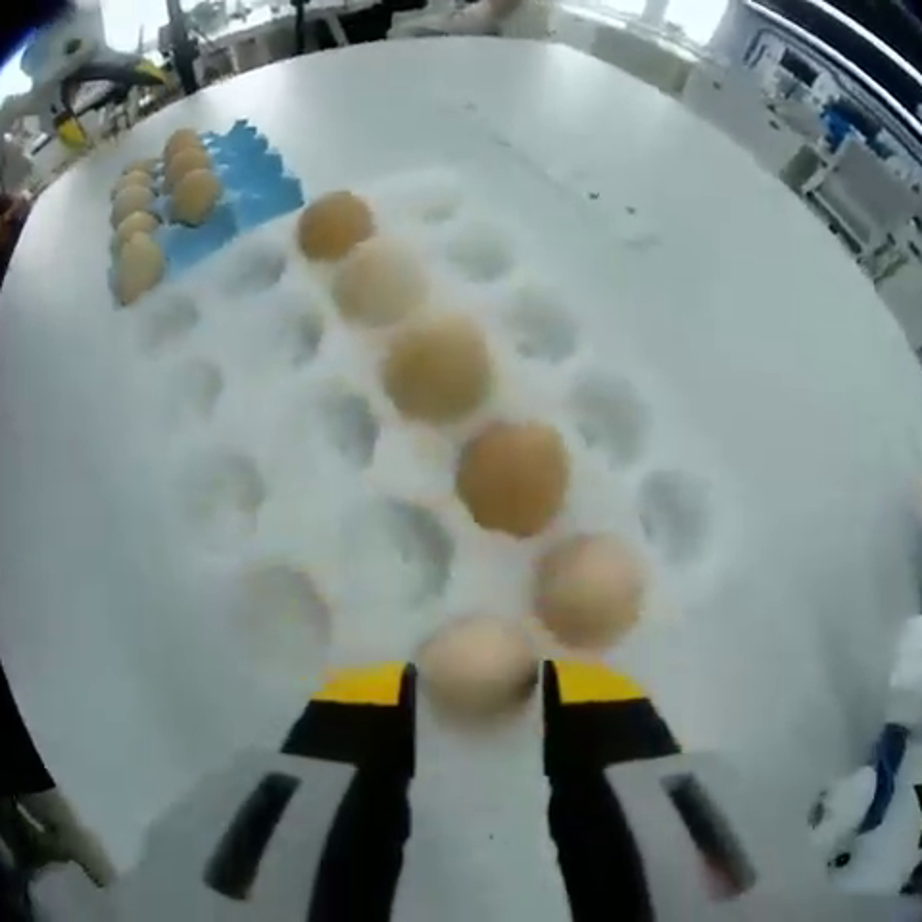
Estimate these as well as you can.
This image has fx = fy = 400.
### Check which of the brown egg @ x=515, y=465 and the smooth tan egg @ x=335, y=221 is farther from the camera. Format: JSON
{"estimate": "smooth tan egg"}

